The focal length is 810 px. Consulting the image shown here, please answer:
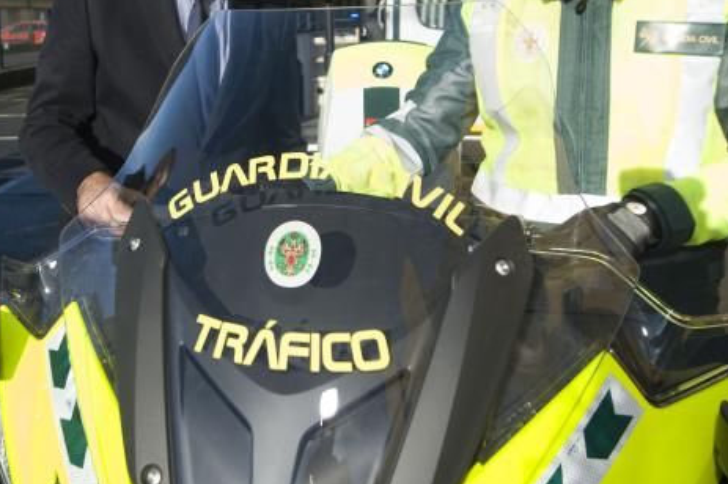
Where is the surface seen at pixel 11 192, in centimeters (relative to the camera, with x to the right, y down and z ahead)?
(-339, -47, 739)

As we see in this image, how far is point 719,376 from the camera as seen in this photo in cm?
138

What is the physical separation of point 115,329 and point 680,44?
133 cm

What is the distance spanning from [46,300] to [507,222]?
0.78 metres

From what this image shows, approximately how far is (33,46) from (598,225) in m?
22.3

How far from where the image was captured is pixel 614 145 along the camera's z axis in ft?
6.13

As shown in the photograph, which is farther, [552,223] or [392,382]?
[552,223]

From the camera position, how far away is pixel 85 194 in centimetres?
157

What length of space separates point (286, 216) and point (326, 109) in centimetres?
59

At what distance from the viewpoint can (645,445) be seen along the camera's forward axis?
122 centimetres

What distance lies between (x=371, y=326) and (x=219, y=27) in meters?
0.81

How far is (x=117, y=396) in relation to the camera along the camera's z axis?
108 cm

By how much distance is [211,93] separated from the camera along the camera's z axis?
1502 millimetres

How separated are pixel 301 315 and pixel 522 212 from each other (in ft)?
2.94

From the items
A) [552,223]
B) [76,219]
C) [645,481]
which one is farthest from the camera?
[552,223]

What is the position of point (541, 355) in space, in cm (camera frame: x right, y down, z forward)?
(23, 15, 117)

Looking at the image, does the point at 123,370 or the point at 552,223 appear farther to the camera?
the point at 552,223

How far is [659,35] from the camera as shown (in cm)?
181

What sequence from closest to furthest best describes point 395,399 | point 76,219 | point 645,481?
point 395,399 < point 645,481 < point 76,219

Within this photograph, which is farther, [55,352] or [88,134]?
[88,134]

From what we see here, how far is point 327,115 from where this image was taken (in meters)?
1.74

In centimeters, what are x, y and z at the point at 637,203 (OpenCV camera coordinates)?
(46, -7, 150)

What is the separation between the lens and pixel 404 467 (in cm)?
98
